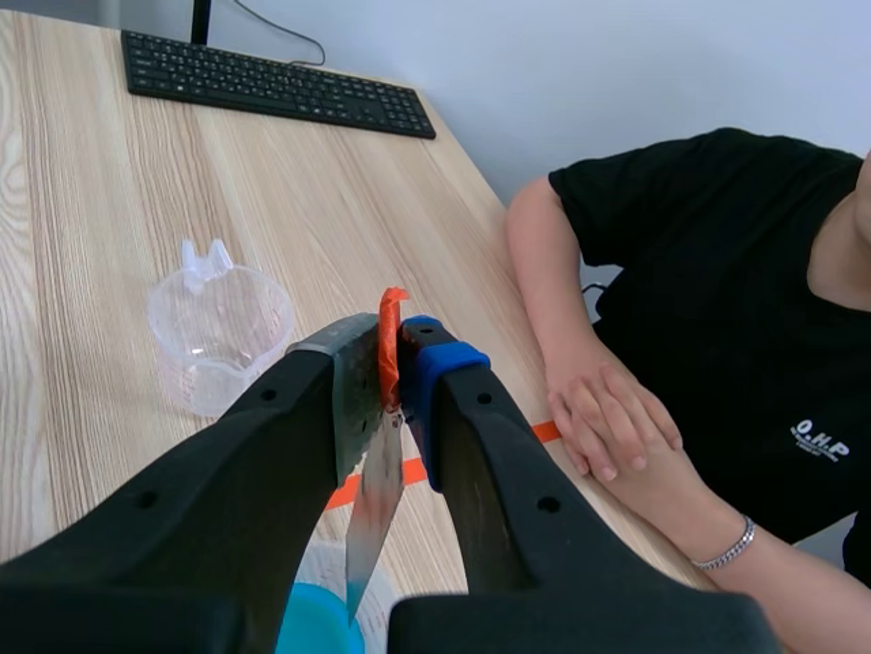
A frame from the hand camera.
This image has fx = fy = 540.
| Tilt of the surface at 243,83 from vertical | 85° |
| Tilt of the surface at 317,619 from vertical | 52° |
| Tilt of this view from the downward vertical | 47° |
